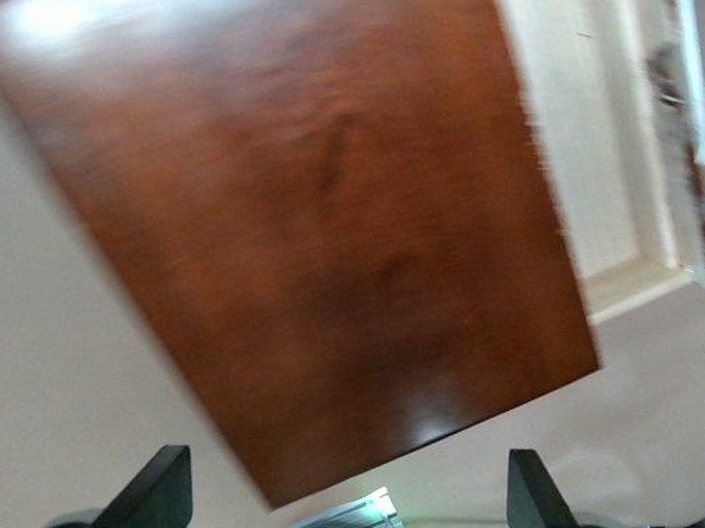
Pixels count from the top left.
Is the drawer located at [590, 99] nearer to the camera than the point at [210, 160], or the other way round?
A: the drawer located at [590, 99] B: the point at [210, 160]
B: the point at [210, 160]

Please tell me the depth of the point at [242, 221] as seen from the camera.
A: 55.5 centimeters B: 16.5 centimeters C: 30.2 centimeters
C: 30.2 centimeters

Judging from the image, how far is the point at [64, 352] from the drawer located at [590, 99]?
A: 203.8 centimeters B: 393.8 centimeters C: 54.6 centimeters D: 105.4 centimeters
C: 54.6 centimeters

How far back from the lens is the point at [160, 525]?
A: 7.9 centimeters B: 13.5 centimeters
B: 13.5 centimeters

